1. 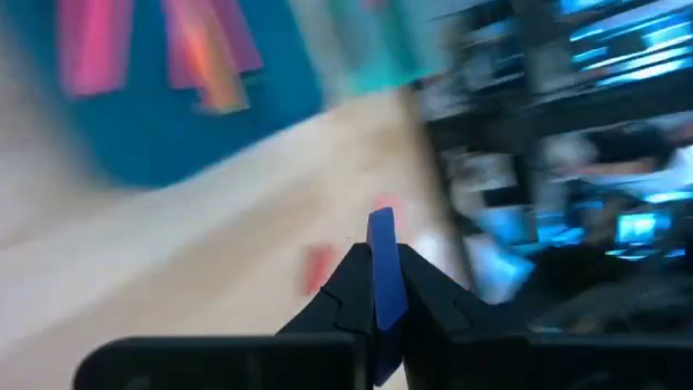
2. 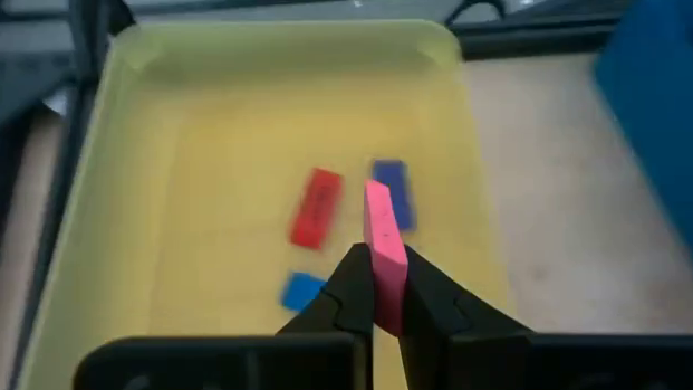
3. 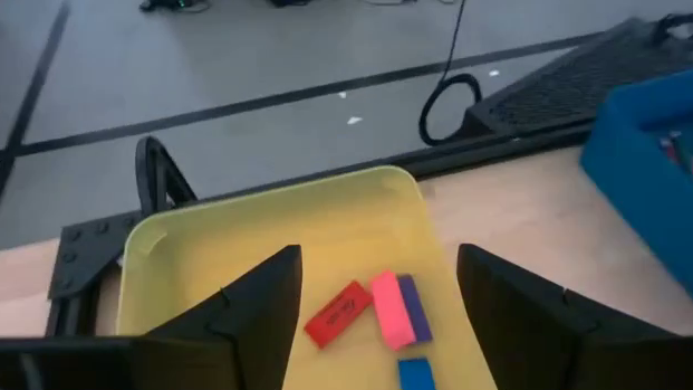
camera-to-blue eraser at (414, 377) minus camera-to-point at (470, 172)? That's about -10.0 cm.
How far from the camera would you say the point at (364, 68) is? 173.7 cm from the camera.
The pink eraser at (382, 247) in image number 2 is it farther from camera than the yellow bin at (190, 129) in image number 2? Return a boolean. false
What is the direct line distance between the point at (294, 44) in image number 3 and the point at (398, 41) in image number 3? Somewhere around 54.1 cm.
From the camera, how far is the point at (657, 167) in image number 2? About 23.0 cm.
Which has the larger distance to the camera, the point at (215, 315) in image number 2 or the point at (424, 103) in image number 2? The point at (424, 103) in image number 2.
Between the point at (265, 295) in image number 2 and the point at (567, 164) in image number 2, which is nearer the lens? That would be the point at (265, 295) in image number 2.
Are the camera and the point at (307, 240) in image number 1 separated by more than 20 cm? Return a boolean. true
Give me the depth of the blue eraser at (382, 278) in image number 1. Estimated at 8.4 cm.
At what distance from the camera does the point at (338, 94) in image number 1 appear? It's roughly 44.4 cm from the lens.
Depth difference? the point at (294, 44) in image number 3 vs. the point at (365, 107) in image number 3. Around 30.0 cm, I think.
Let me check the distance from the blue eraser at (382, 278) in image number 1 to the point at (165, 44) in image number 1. Roughly 26.4 cm.
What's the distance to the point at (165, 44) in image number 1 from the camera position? Maybe 26.5 cm.
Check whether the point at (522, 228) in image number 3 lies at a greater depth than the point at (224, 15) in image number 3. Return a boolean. false
